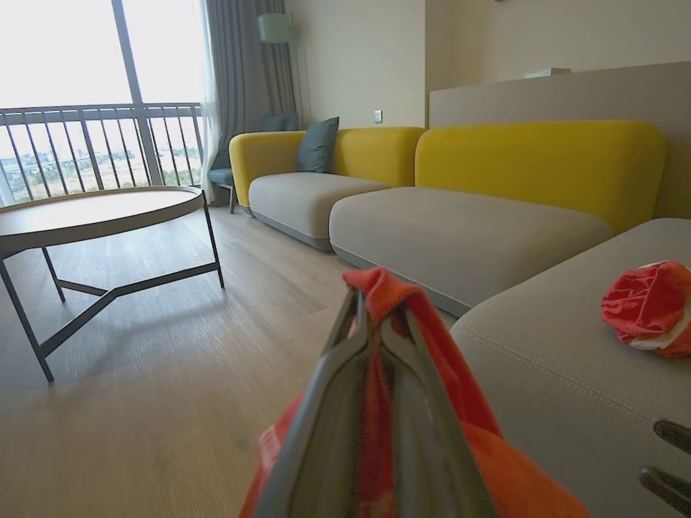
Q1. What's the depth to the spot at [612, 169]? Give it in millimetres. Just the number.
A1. 1082

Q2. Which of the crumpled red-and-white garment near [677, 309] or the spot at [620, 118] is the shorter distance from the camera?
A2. crumpled red-and-white garment near [677, 309]

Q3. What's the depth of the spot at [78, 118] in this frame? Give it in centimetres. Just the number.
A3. 281.6

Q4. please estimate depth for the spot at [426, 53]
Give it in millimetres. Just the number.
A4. 2016

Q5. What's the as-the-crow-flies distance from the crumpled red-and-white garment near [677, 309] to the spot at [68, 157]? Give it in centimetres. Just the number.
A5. 364.5

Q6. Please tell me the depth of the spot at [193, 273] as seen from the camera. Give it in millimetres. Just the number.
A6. 1572

